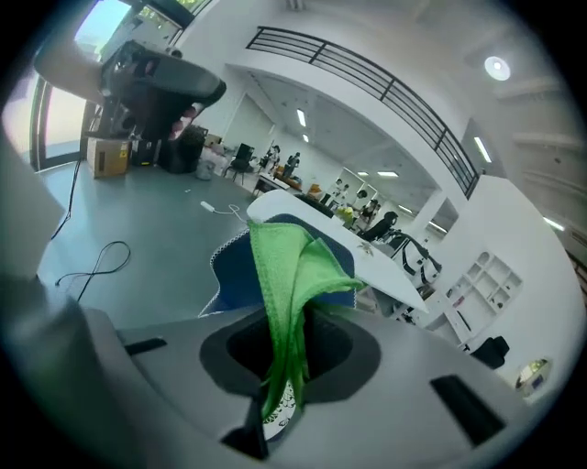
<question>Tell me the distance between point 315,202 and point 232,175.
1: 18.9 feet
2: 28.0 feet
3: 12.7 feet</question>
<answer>3: 12.7 feet</answer>
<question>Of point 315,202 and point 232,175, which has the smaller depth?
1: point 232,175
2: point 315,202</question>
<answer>2: point 315,202</answer>
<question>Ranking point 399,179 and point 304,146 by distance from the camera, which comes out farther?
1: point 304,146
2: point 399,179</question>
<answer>1: point 304,146</answer>
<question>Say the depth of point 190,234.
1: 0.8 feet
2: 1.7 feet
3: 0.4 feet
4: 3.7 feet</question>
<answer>4: 3.7 feet</answer>
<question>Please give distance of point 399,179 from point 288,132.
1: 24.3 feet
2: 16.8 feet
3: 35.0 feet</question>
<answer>2: 16.8 feet</answer>
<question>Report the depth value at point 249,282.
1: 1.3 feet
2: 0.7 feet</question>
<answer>1: 1.3 feet</answer>
